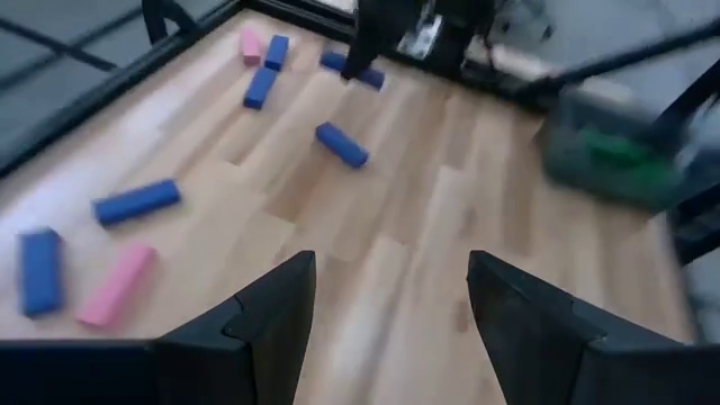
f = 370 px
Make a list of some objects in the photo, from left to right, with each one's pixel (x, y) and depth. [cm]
blue block: [42, 293]; 29.1 cm
blue block: [120, 207]; 34.8 cm
pink block: [135, 260]; 32.2 cm
pink block: [250, 44]; 55.7 cm
blue block: [263, 79]; 51.0 cm
blue block: [278, 47]; 56.4 cm
blue block: [330, 135]; 46.8 cm
green object: [619, 150]; 50.6 cm

